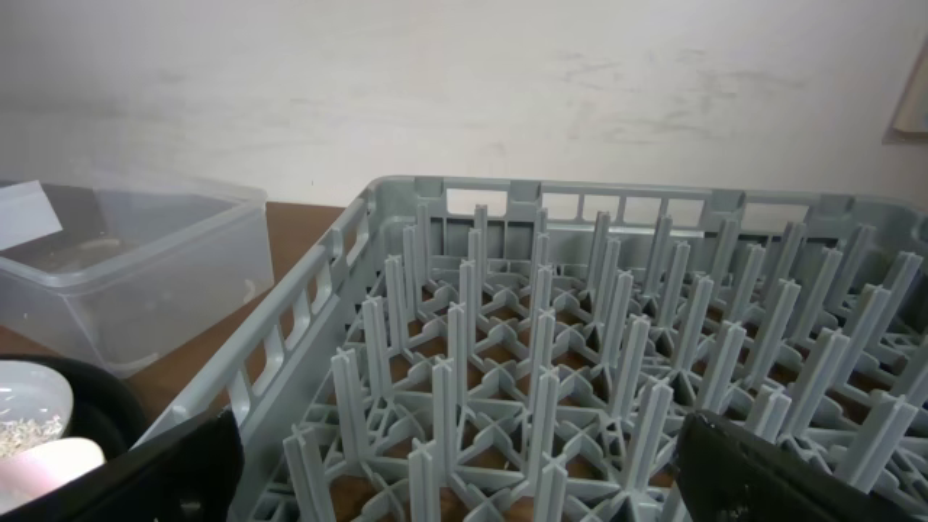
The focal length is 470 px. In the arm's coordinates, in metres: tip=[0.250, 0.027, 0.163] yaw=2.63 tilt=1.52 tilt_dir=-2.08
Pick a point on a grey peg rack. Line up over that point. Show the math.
Grey peg rack: pixel (582, 334)
Going straight down, the gripper lands: below the picture
Gap right in the picture ≈ 0.098 m
Gap up in the picture ≈ 0.246 m
Picture right, in the arm's axes = (cos(yaw), sin(yaw)) = (cos(2.63), sin(2.63)) = (-0.872, 0.490)
Picture up, in the arm's axes = (-sin(yaw), cos(yaw)) = (-0.490, -0.872)
Move = gap right * picture right + gap up * picture up = 0.098 * (-0.872, 0.490) + 0.246 * (-0.490, -0.872) = (-0.206, -0.166) m
Target = tip + move = (0.250, 0.027) + (-0.206, -0.166) = (0.044, -0.139) m
Distance to move = sqrt((-0.206)^2 + (-0.166)^2) = 0.265 m
Already lined up (within 0.02 m)? 0.265 >= 0.02, so no
